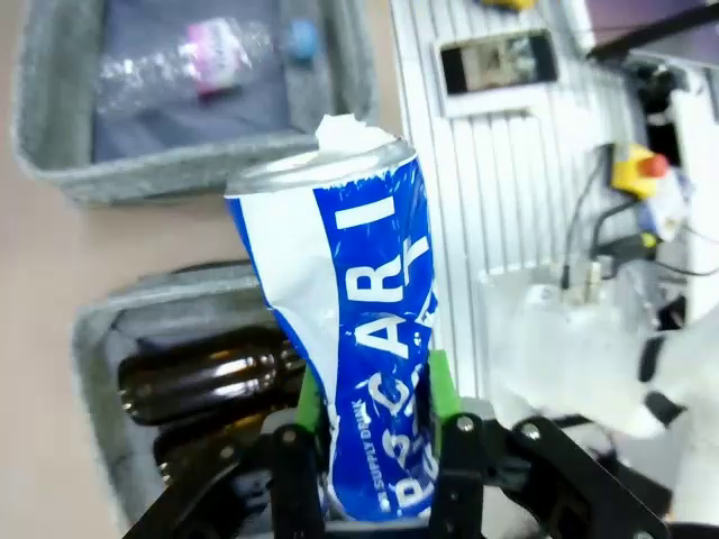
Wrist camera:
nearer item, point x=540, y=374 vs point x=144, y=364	point x=144, y=364
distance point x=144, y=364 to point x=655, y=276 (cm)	76.9
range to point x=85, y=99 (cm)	23.2
